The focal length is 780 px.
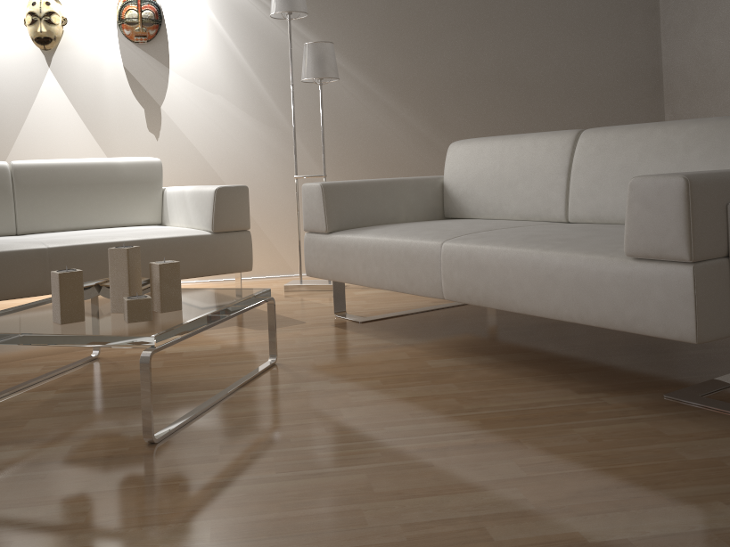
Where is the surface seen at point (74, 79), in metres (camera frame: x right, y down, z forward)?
(-1.69, -1.12, 4.37)

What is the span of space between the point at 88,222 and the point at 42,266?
27.9 inches

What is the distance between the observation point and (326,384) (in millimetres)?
2343

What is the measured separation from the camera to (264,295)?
8.24ft

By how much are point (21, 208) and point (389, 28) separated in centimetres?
239

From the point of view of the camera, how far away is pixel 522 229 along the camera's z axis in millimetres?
2606

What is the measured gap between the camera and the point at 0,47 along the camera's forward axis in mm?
4284

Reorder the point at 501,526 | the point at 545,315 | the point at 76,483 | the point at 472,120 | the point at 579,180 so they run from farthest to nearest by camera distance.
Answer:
the point at 472,120
the point at 579,180
the point at 545,315
the point at 76,483
the point at 501,526

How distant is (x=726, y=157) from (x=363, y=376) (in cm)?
129

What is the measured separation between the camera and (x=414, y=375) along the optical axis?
240 centimetres

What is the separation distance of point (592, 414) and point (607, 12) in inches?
144

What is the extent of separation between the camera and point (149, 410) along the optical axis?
1.86 metres

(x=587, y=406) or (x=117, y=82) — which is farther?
(x=117, y=82)

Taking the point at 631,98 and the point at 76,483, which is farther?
the point at 631,98

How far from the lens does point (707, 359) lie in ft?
8.08

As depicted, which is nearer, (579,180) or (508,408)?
(508,408)

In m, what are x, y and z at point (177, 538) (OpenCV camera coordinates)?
(-0.32, 0.45, 1.41)

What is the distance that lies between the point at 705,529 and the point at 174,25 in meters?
3.96

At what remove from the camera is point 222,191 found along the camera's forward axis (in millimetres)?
3412

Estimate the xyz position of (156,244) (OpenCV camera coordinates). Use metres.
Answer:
(-0.88, -0.12, 3.27)

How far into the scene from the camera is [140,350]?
114 inches

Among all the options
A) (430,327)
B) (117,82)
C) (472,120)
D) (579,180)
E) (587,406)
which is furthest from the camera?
(472,120)

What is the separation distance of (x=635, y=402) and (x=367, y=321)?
137cm
